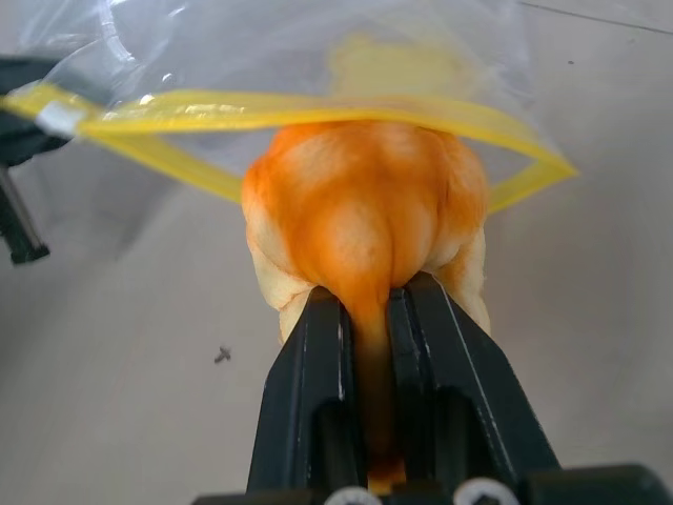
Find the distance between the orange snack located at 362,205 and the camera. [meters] about 0.072 meters
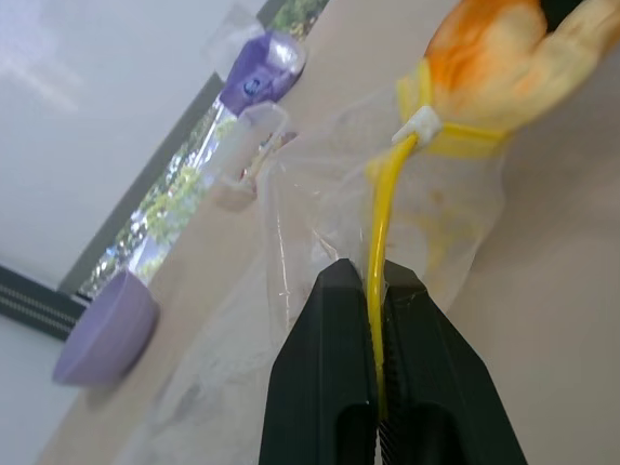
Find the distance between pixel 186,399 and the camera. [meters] about 0.325 meters
